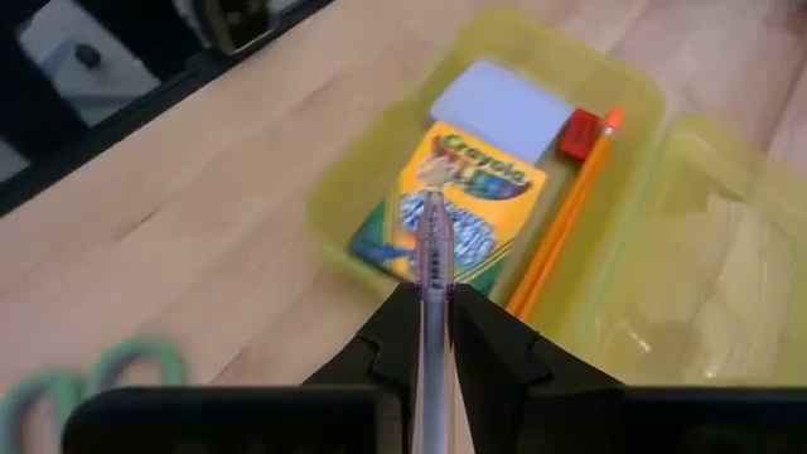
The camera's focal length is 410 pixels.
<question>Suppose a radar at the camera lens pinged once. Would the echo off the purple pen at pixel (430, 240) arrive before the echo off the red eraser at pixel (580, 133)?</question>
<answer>yes</answer>
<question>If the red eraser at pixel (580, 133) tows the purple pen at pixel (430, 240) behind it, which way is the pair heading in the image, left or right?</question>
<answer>right</answer>
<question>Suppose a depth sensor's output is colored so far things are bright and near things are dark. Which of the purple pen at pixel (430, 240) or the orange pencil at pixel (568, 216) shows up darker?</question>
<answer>the purple pen</answer>
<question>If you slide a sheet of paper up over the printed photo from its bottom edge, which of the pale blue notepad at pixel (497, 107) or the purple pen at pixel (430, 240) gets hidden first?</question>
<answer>the purple pen</answer>
